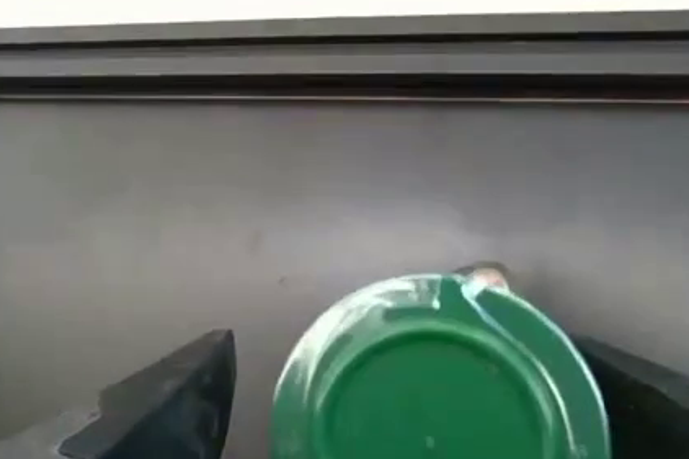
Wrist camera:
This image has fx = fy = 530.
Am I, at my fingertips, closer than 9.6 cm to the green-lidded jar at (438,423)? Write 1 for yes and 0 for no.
1
